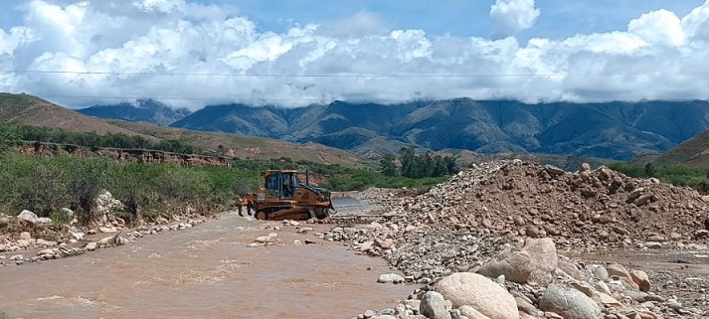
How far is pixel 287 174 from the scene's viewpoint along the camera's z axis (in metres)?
32.0

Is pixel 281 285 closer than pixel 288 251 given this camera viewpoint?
Yes

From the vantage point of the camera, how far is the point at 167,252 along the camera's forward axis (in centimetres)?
2037

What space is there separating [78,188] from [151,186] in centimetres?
827

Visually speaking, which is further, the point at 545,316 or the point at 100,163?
the point at 100,163

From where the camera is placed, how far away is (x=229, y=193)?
49255 mm

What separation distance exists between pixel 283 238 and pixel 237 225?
6.95 metres

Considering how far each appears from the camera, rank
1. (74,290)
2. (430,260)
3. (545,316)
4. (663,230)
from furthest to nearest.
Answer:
(663,230) → (430,260) → (74,290) → (545,316)

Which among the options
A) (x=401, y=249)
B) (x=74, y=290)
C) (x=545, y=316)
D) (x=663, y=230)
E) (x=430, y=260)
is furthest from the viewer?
(x=663, y=230)

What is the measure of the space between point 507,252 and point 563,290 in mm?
2411

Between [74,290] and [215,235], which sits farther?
[215,235]

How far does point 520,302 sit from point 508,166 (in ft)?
62.6

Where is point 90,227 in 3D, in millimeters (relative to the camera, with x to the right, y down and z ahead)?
(-9912, 2558, 26588)

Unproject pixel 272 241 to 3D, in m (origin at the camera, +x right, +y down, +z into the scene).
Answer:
(-2.65, 2.70, 22.85)

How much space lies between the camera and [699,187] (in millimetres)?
45358

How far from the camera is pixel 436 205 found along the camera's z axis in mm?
27505

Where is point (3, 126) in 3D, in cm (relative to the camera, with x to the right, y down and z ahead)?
(-1404, -130, 2842)

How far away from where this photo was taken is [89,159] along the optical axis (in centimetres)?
3244

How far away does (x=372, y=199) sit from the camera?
68.3m

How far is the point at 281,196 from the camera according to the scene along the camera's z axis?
3187 cm

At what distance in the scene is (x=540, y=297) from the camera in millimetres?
9027

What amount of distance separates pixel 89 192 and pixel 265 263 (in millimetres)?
12311

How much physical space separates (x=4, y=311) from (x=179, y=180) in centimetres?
2722
